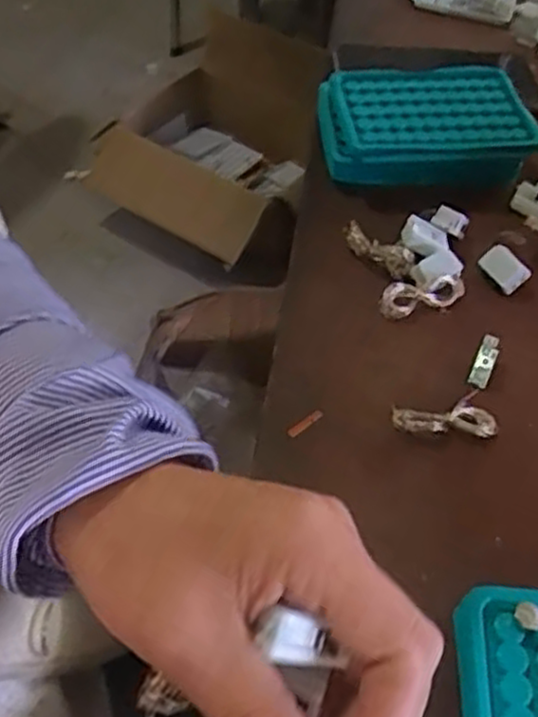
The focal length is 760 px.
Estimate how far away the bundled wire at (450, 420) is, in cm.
39.4
